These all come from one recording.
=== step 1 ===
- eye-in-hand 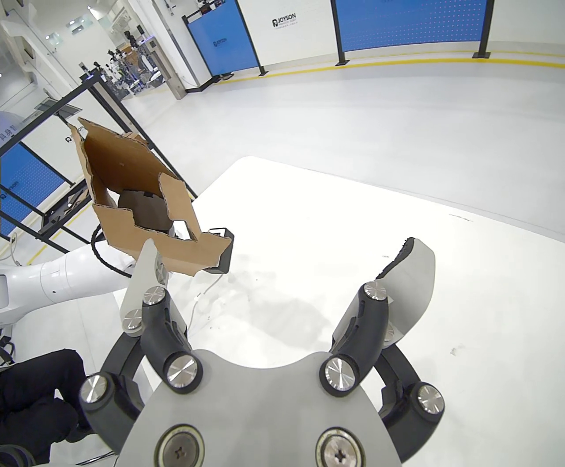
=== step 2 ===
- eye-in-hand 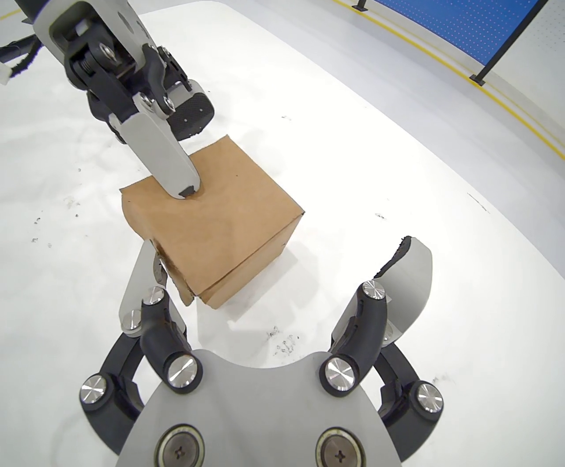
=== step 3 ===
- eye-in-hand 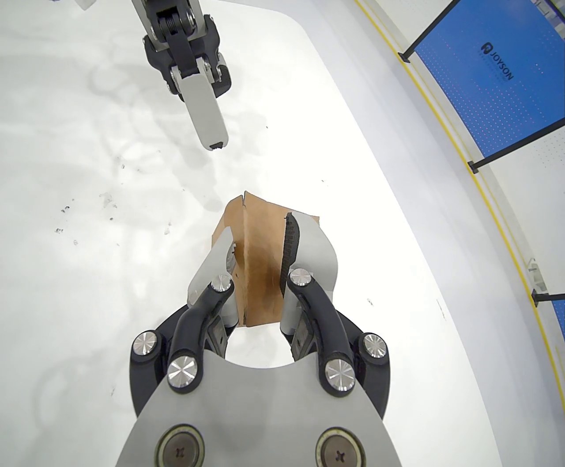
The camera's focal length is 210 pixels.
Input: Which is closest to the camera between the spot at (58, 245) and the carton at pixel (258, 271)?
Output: carton at pixel (258, 271)
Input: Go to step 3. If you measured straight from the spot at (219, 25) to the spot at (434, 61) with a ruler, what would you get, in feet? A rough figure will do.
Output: 10
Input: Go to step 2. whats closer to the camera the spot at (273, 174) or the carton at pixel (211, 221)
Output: carton at pixel (211, 221)
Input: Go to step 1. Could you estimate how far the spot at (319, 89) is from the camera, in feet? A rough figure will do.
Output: 8
